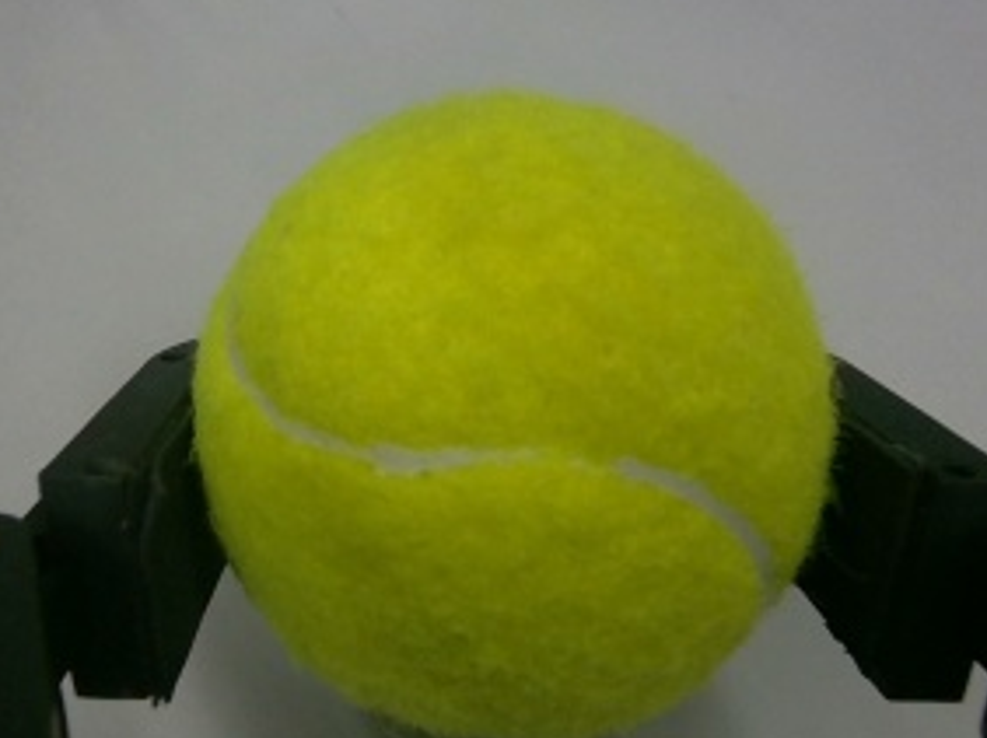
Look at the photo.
how wide the tennis ball is in mm?
Answer: 54mm
What distance is the tennis ball from the camera at in mm?
Answer: 56mm
